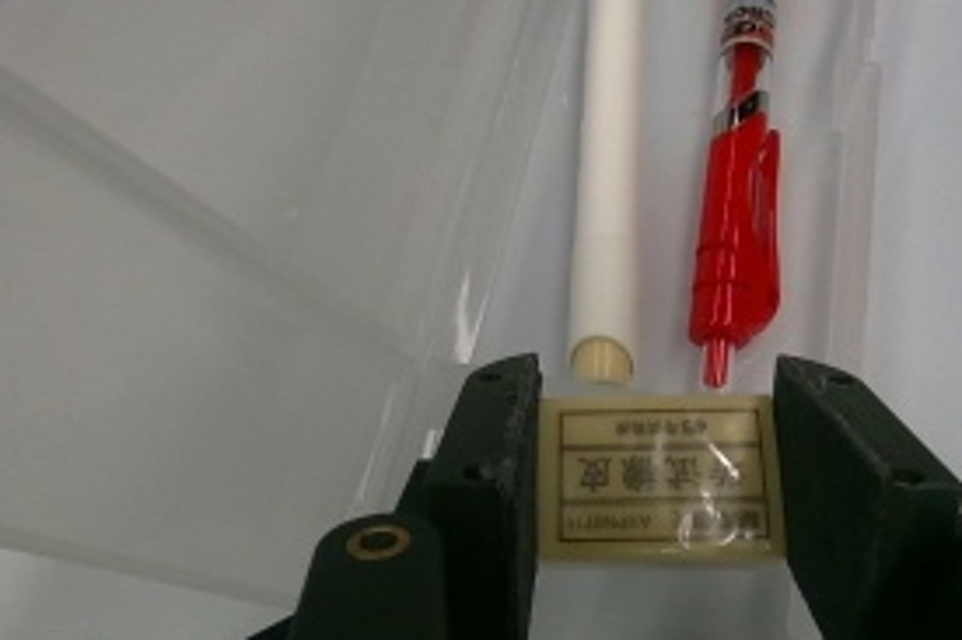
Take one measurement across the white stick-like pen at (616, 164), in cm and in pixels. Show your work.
Real span ≈ 1.2 cm
Opposite edges: (580, 163), (640, 166)
Span in pixels = √((640 − 580)² + (166 − 163)²) = 60 px
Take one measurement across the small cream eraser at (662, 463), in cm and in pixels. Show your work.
Real span ≈ 2.0 cm
Opposite edges: (662, 396), (662, 561)
Span in pixels = 561 − 396 = 165 px
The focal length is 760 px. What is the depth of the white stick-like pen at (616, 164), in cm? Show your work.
Depth = focal length × real span / span in pixels = 760 × 1.2 / 60 = 15.2 cm
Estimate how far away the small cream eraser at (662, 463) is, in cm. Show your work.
Depth = focal length × real span / span in pixels = 760 × 2.0 / 165 = 9.2 cm
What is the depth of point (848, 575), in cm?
7.6
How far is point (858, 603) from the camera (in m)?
0.07
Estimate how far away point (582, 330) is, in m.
0.14
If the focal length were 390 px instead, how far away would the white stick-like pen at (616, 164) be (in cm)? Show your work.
Depth = focal length × real span / span in pixels = 390 × 1.2 / 60 = 7.8 cm
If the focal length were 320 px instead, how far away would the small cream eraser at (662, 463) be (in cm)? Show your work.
Depth = focal length × real span / span in pixels = 320 × 2.0 / 165 = 3.9 cm
